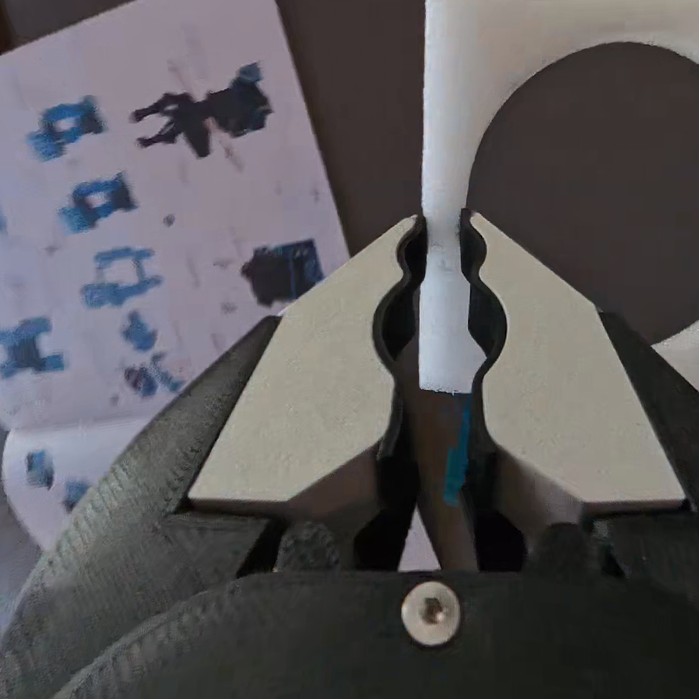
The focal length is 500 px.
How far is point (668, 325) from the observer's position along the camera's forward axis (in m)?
0.194

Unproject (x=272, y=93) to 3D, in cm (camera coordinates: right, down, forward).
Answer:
(-3.3, -11.8, 22.1)

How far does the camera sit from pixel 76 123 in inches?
10.69

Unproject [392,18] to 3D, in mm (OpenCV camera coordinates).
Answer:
(18, -137, 185)

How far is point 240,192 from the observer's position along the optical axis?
0.250 meters

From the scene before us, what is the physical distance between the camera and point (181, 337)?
305 millimetres

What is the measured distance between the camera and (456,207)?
0.137m

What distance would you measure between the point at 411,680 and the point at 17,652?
0.041 meters

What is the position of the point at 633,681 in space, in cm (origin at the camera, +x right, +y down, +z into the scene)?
(2.7, 3.0, 4.7)

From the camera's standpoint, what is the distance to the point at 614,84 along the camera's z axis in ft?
0.528

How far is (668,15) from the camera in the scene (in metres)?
0.101

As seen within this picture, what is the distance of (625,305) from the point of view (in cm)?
19.8

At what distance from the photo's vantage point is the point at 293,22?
0.202 meters
